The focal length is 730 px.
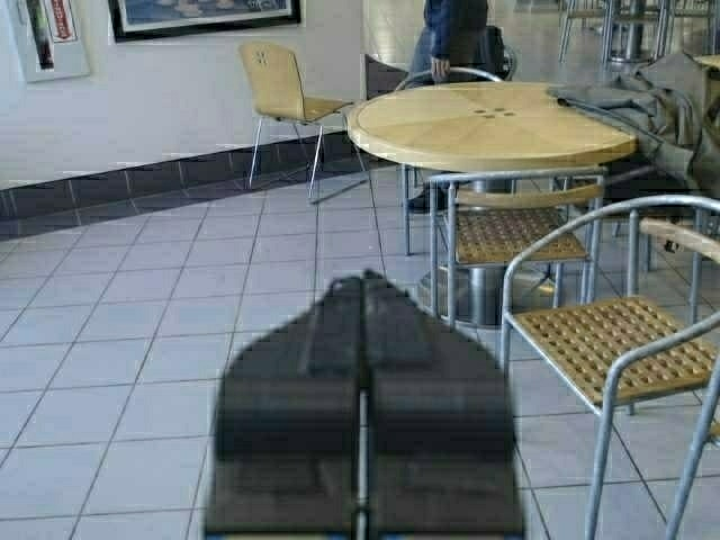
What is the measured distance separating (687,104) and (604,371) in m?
1.074

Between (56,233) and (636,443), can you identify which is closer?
(636,443)

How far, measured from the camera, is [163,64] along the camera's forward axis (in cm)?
355.2

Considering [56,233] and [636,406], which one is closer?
[636,406]

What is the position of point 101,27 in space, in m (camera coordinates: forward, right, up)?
(3.387, -1.355, 1.053)

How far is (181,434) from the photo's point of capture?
2.026 m

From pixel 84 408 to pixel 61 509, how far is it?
41.0 cm

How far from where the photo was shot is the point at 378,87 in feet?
14.887

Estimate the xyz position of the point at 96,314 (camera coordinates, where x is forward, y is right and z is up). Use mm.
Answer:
(2665, -1085, -225)

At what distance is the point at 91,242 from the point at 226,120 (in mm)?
948

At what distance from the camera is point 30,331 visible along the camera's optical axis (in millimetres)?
2579

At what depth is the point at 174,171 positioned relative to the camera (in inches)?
147.78

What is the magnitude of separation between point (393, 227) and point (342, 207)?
36.8cm

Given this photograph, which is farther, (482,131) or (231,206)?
(231,206)

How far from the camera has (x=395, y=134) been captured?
7.307ft

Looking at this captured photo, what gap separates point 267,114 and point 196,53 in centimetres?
47.0

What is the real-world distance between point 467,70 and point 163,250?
4.962ft

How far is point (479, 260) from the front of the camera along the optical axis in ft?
6.756

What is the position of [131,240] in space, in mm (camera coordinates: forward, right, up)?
(3267, -1173, 58)

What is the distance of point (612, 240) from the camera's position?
10.264ft

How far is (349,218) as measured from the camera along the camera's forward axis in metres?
3.360
